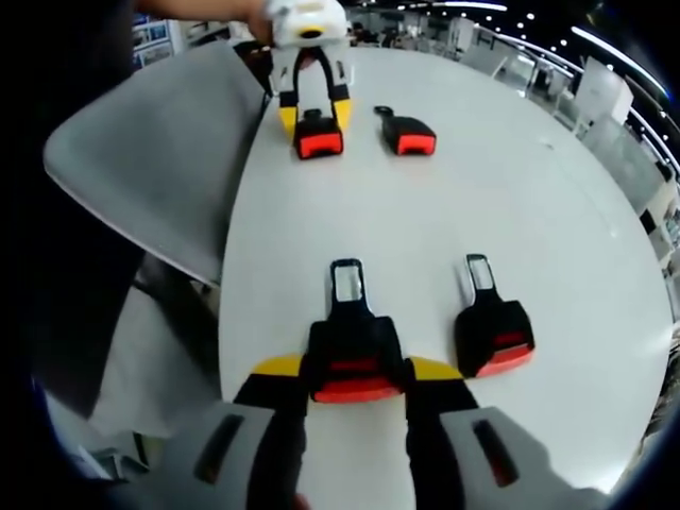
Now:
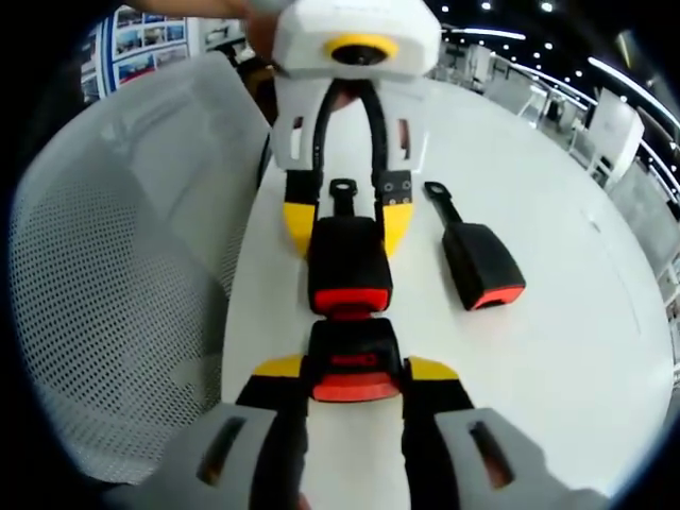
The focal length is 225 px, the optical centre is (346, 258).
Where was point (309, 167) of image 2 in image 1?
[291, 89]
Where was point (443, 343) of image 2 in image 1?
[380, 169]
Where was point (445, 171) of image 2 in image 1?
[394, 102]
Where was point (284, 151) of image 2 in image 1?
[278, 85]
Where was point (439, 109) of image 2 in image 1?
[404, 70]
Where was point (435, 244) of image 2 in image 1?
[377, 132]
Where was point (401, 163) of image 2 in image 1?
[340, 80]
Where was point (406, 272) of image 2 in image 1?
[356, 143]
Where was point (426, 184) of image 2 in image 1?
[376, 107]
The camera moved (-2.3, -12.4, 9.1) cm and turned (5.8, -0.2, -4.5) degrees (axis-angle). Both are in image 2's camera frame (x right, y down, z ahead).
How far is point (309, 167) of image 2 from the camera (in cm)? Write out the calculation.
In image 1: (291, 89)
Lens distortion: too large to triangulate
Depth ≈ 12.9 cm
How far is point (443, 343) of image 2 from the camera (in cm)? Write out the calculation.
In image 1: (380, 169)
Lens distortion: too large to triangulate
Depth ≈ 13.4 cm
